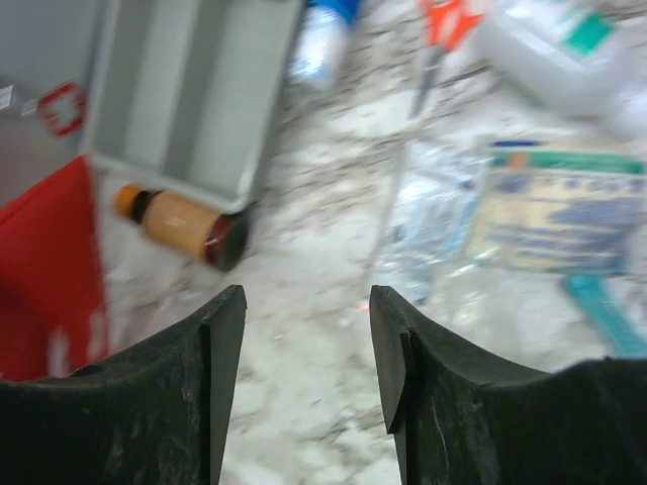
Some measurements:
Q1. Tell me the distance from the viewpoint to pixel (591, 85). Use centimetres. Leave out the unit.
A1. 19.2

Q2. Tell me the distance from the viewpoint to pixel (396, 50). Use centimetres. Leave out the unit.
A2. 25.5

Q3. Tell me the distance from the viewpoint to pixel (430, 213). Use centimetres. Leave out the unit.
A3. 25.8

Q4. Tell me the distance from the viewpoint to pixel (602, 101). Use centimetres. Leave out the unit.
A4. 19.5

